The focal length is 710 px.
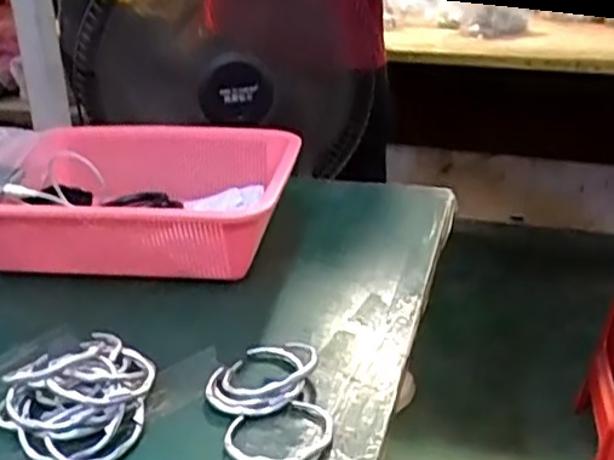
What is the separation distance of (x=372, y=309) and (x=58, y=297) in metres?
0.27

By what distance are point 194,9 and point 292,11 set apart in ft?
0.99

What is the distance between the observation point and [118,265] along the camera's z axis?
605 mm

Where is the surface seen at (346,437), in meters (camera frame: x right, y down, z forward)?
(0.025, 0.130, 0.444)

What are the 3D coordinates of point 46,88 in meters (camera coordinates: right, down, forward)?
(-0.269, -0.146, 0.738)

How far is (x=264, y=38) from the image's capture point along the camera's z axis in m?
1.06

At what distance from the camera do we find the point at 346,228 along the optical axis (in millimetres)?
789

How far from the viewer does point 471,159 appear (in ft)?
7.94

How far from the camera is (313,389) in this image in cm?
48.5

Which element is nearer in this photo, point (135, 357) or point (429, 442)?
point (135, 357)

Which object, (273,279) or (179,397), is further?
(273,279)

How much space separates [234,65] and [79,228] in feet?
1.00

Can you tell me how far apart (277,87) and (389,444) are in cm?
79.8

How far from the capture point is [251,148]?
2.356 ft

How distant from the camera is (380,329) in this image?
0.56m

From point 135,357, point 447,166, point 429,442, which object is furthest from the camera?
point 447,166

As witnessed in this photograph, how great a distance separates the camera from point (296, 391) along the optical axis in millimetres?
473

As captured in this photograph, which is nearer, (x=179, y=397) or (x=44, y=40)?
(x=179, y=397)

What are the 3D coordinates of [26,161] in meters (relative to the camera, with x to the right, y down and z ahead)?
(-0.259, -0.063, 0.658)

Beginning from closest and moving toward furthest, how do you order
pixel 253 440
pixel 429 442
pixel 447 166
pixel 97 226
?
pixel 253 440 → pixel 97 226 → pixel 429 442 → pixel 447 166

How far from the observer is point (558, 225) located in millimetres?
2327

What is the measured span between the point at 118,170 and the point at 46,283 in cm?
17.2

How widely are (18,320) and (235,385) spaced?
20.9 centimetres
